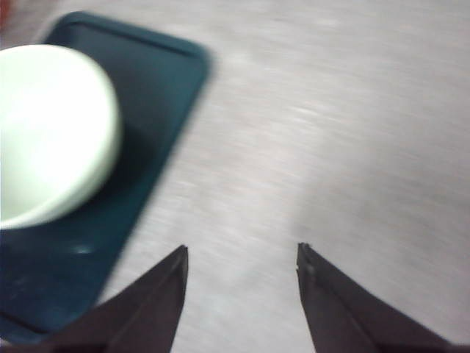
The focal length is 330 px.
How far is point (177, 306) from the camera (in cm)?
10.7
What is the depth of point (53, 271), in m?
0.243
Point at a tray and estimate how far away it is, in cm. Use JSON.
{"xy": [56, 264], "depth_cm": 24.5}
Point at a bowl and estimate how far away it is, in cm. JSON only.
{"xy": [61, 121], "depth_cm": 27.3}
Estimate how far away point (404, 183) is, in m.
0.257
